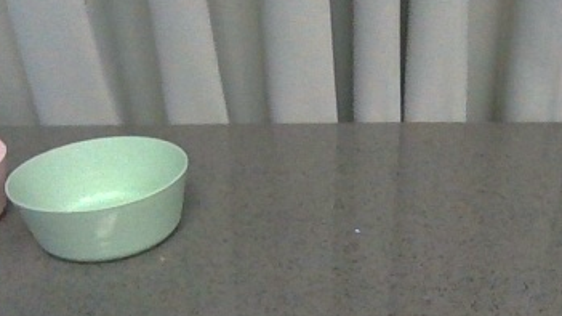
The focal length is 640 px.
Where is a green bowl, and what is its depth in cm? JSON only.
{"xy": [76, 222], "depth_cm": 38.2}
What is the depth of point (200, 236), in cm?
44.0
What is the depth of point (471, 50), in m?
0.615
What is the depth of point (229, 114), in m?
0.651
